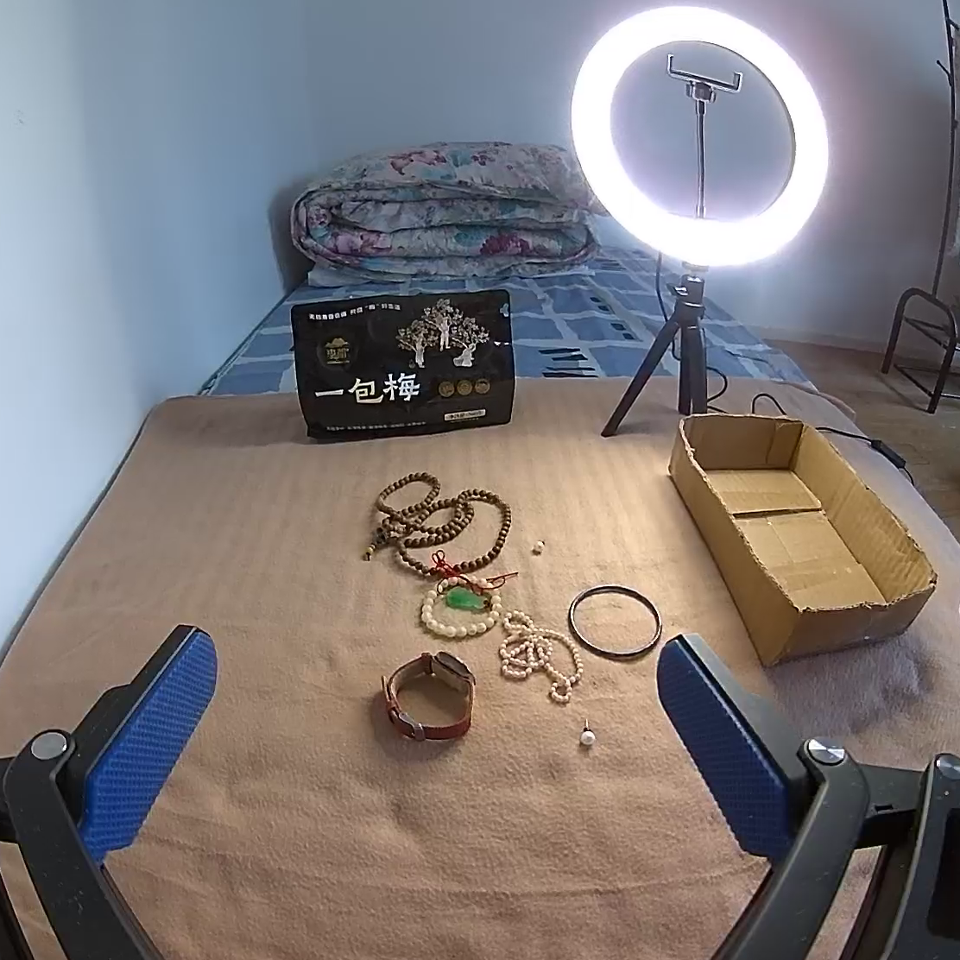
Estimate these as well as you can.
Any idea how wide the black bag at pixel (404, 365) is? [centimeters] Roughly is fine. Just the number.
15
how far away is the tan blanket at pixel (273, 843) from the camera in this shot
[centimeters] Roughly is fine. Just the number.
24
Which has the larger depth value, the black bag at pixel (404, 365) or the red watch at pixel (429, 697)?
black bag
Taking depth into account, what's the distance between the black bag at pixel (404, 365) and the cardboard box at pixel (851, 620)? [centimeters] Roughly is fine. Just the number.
48
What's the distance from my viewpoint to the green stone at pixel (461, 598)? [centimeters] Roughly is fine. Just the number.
39
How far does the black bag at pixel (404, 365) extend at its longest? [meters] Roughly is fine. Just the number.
0.24
